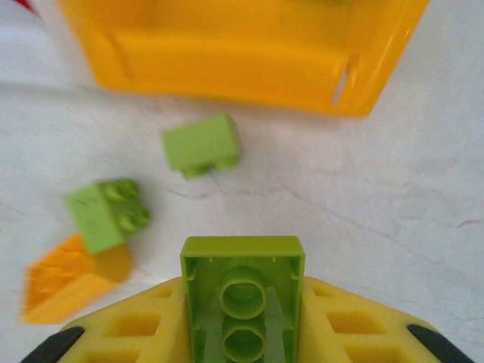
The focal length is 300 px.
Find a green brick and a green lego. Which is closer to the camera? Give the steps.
Green brick: pixel (197, 147), depth ~ 13.1 cm
Green lego: pixel (243, 281), depth ~ 7.6 cm
Compare the depths: 7.6 < 13.1
Answer: green lego
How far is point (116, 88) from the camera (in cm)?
13.0
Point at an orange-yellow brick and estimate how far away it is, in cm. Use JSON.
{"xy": [71, 277], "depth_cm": 14.5}
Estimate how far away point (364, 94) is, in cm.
11.4
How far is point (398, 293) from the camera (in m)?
0.158
